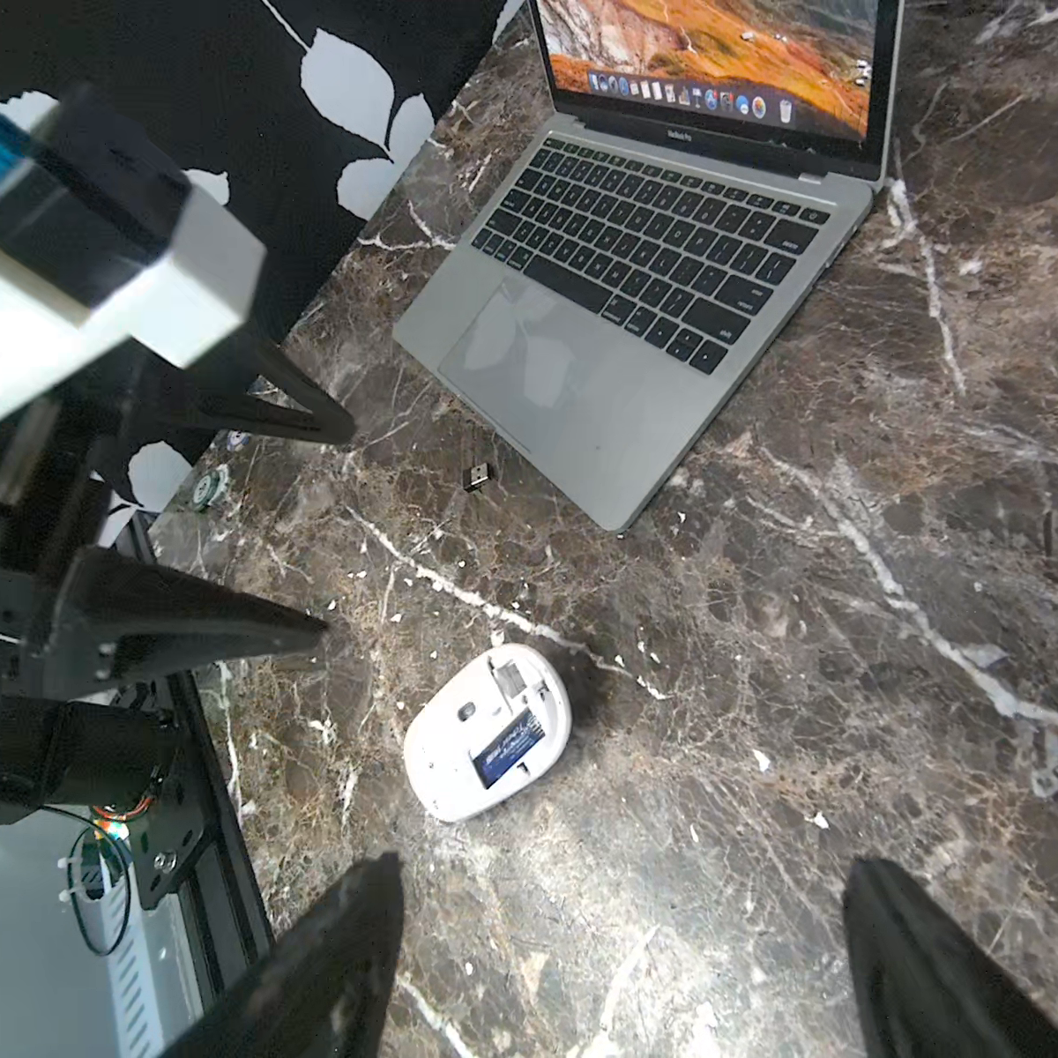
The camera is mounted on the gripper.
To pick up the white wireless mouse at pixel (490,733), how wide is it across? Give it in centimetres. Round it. 6 centimetres
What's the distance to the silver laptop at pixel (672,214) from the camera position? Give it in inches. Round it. 15 inches
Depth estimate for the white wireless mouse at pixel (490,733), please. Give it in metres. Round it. 0.27 metres
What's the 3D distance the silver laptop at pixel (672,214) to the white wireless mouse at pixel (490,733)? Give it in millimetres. 305 millimetres
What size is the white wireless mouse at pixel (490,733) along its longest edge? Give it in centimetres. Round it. 9 centimetres
